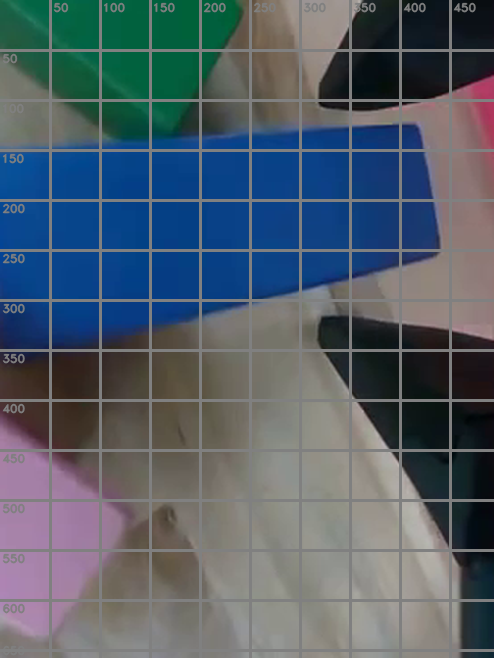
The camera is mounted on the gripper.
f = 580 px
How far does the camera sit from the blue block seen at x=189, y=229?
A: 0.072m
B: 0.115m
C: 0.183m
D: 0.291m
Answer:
A: 0.072m
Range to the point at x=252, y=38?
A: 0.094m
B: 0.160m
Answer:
A: 0.094m
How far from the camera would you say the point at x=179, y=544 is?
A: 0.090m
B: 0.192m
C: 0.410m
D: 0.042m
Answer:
A: 0.090m
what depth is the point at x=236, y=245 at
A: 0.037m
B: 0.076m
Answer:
B: 0.076m
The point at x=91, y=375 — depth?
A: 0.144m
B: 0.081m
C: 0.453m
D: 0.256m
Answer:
B: 0.081m
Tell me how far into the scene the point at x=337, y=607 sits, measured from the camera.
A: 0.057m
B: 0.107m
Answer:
B: 0.107m
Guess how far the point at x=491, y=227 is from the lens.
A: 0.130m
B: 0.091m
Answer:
A: 0.130m
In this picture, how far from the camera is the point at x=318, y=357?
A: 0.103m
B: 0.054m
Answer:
A: 0.103m
